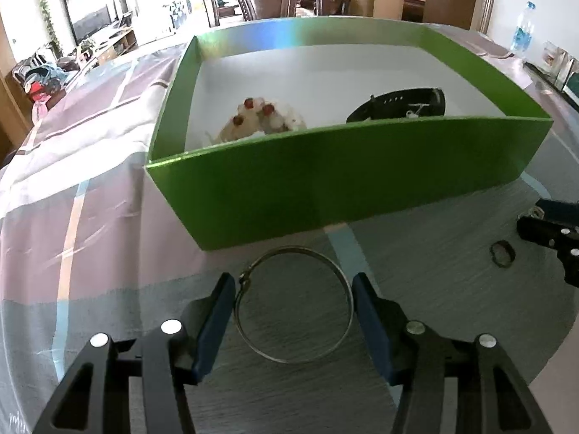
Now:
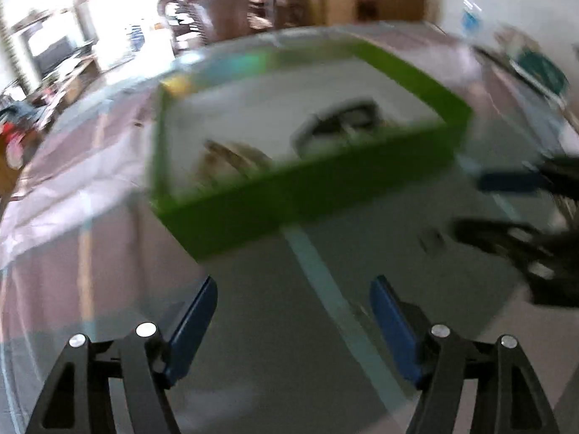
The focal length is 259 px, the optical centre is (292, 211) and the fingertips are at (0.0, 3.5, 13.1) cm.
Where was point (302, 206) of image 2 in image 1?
[346, 195]
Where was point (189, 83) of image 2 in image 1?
[225, 41]
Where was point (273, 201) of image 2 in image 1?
[310, 179]
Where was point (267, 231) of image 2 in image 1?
[299, 224]
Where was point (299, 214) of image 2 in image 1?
[341, 206]
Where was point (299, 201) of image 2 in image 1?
[342, 187]
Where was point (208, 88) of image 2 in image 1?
[247, 51]
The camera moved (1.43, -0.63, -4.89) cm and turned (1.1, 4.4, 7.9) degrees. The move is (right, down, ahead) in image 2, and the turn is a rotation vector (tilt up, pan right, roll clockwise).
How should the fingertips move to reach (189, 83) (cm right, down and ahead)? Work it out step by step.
In image 1: (225, 41)
Lens distortion: too large to triangulate
Depth by eye: about 26.2 cm
Right of the camera: about -12.3 cm
Down from the camera: about -15.2 cm
Offset = (right, down, depth) - fingertips = (-12.3, -15.2, 26.2) - (0.0, 3.5, 13.1) = (-12.3, -18.7, 13.1) cm
Between the fingers? no
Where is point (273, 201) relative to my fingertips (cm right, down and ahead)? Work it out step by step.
In image 1: (310, 179)
Lens distortion: small
Without the rotation = (310, 179) rotated by (-1.1, -4.4, -7.9) degrees = (286, 183)
Parallax in y = 183 - 201 = -18 px
Pixels from centre = 183 - 211 = -28 px
Depth = (focal length * move down - pixels from centre * move ahead) / parallax = (259 * (-0.63) - (-28) * (-4.89)) / (-18) = (-163.17 - 136.92) / (-18) = -300.09 / (-18) = 16.7 cm
Right of the camera = (x - centre x) * depth / focal length = (273 - 292) * 16.7 / 259 = -1.2 cm
Down from the camera = (y - centre y) * depth / focal length = (201 - 211) * 16.7 / 259 = -0.6 cm
Offset = (right, down, depth) - fingertips = (-1.2, -0.6, 16.7) - (0.0, 3.5, 13.1) = (-1.2, -4.1, 3.6) cm
Between the fingers? no
